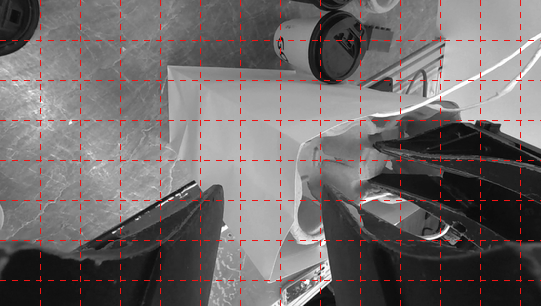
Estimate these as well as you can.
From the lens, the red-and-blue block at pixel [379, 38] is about 506 millimeters away.
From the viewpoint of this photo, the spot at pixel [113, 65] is 325 millimeters away.
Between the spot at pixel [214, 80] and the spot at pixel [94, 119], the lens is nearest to the spot at pixel [214, 80].
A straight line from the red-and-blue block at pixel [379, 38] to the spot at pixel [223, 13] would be 300 millimeters long.
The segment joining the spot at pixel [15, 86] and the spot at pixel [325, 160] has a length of 325 millimeters.
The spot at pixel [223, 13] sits 369 millimeters from the camera.
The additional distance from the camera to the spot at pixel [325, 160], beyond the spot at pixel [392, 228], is 174 millimeters.
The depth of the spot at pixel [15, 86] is 287 millimeters.
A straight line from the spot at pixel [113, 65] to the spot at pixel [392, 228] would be 351 millimeters long.
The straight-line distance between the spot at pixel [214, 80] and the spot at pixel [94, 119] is 169 millimeters.
